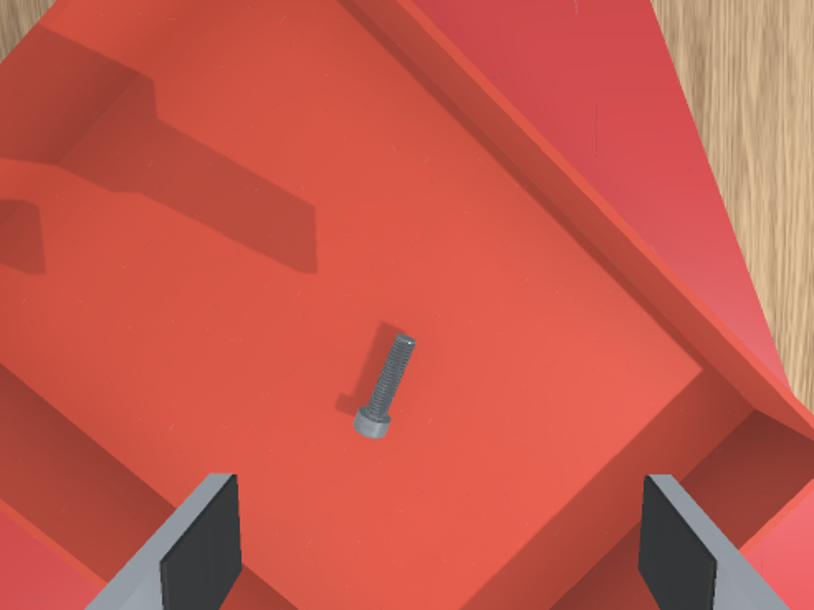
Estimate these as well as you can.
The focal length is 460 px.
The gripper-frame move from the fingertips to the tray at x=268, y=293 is 79 millimetres left, 34 millimetres up and 112 millimetres forward.
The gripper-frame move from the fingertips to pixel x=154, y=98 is 124 millimetres left, 119 millimetres up and 113 millimetres forward.
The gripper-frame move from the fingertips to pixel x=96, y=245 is 153 millimetres left, 56 millimetres up and 111 millimetres forward.
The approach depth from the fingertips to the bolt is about 100 millimetres.
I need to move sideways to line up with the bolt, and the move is 30 millimetres left.
